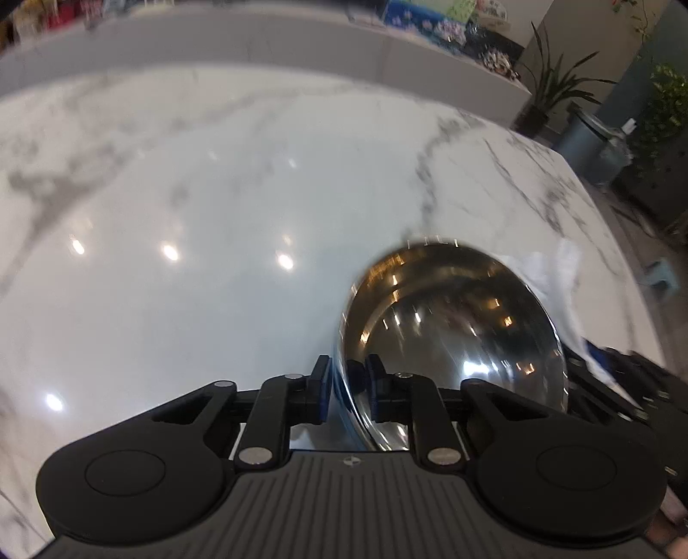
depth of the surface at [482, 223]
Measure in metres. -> 0.300 metres
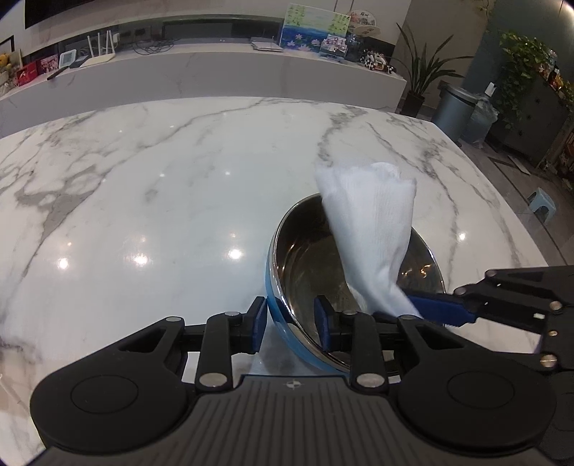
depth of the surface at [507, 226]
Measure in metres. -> 0.367 metres
